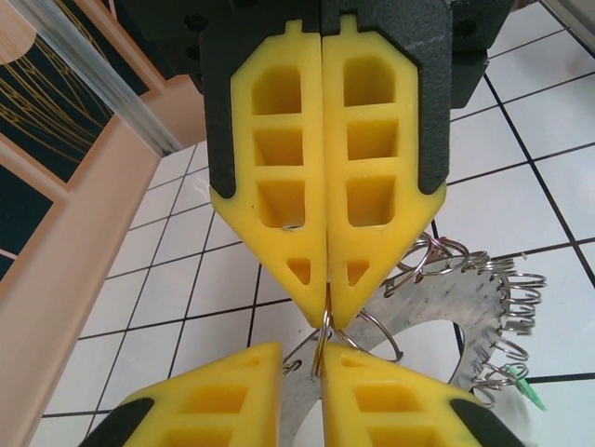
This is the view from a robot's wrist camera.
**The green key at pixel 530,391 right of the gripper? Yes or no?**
Yes

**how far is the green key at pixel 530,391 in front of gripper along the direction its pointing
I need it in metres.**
Something like 0.099 m.

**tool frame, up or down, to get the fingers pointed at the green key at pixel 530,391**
Go down.

